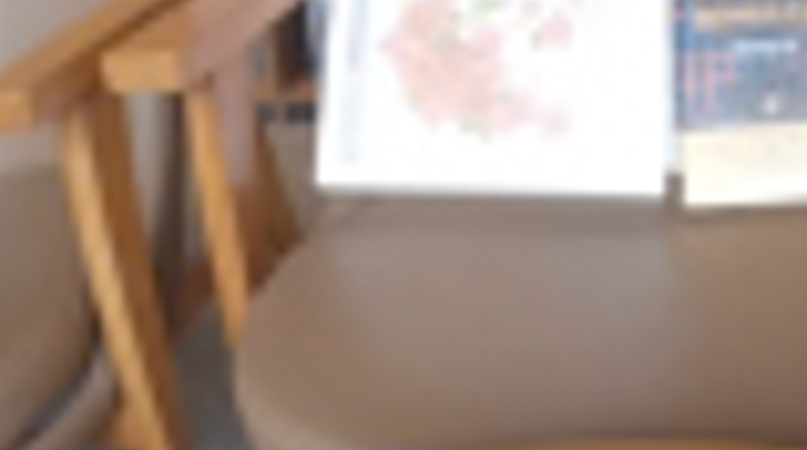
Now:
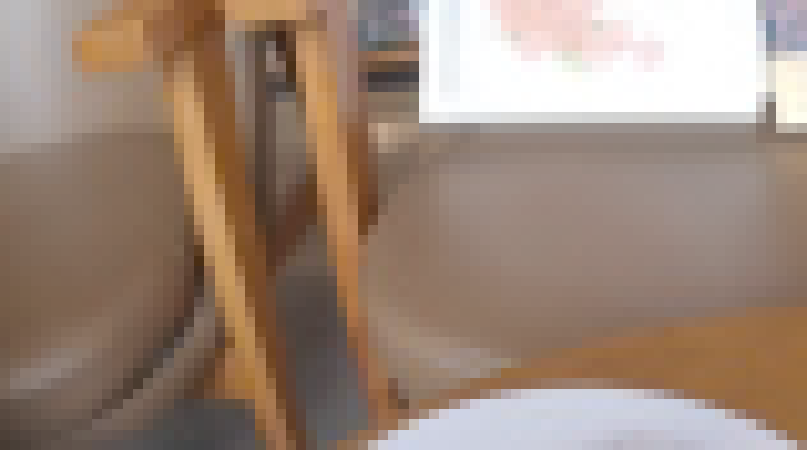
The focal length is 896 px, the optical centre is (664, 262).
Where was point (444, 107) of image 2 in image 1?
[342, 172]
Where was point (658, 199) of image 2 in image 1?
[543, 284]
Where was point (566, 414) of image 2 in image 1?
out of view
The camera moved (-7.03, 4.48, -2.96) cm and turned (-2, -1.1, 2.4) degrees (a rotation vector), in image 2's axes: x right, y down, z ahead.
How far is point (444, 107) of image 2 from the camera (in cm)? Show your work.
Match in image 1: (342, 172)
Lens distortion: too large to triangulate
Estimated depth ≈ 74.9 cm
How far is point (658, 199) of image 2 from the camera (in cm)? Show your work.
Match in image 1: (543, 284)
Lens distortion: small
With the camera's turn undone = (543, 284) rotated by (2, 1.1, -2.4) degrees = (561, 257)
Disparity in x = 561 − 658 = -97 px
Pixels from centre = 561 − 664 = -103 px
Depth = (focal length × move right − pixels from centre × move ahead) / disparity = (896 × (-7.03) − (-103) × (-2.96)) / (-97) = (-6298.88 − 304.88) / (-97) = -6603.76 / (-97) = 68.1 cm
